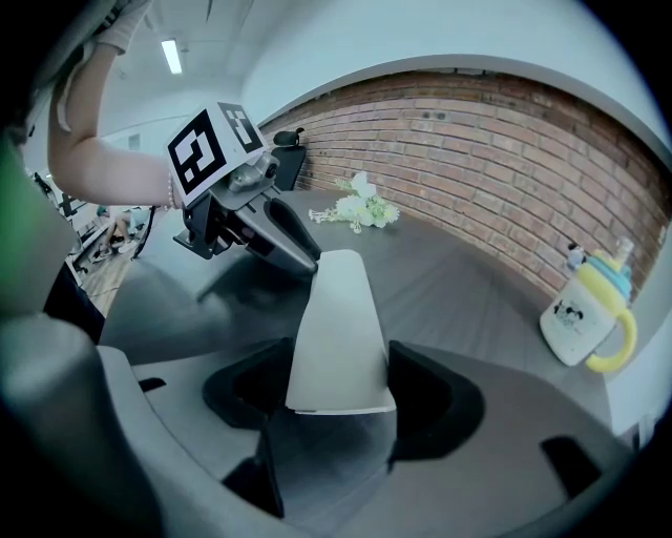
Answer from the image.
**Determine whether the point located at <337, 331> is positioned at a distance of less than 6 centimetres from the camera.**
no

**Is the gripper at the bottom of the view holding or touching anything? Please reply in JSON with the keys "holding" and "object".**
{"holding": true, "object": "pale, flat-looking tapered object"}

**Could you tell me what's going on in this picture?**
A fisheye view shows a pale tapered object between a gripper's black jaws over a dark table, with another marker-covered gripper reaching toward it and a brick wall behind.

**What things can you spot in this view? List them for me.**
I can see a pale tapered object, a second gripper with black-and-white markers, white flowers, a cup with a yellow handle, a dark table, a brick wall and a person's arm.

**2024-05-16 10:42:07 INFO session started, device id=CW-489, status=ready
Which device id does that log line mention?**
The log line gives the device id as CW-489.

